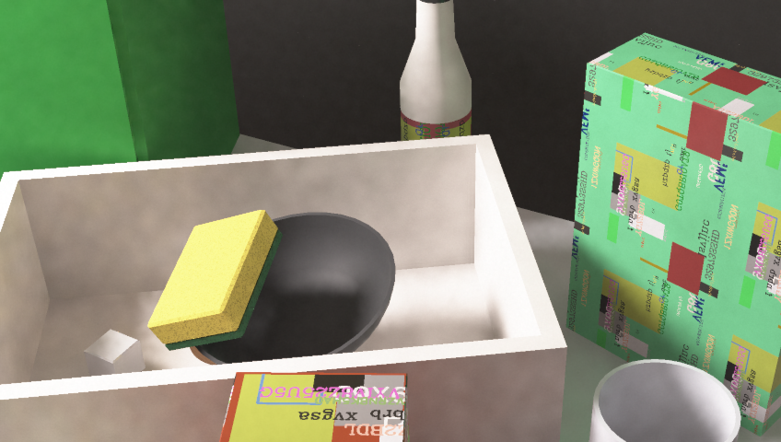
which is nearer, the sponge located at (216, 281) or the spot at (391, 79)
sponge located at (216, 281)

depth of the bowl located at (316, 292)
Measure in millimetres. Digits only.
805

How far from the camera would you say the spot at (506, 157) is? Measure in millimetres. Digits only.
1283

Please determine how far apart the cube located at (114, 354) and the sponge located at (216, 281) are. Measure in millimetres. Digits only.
124

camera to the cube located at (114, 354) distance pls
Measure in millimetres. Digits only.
785

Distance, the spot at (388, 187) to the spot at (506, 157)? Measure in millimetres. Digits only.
447

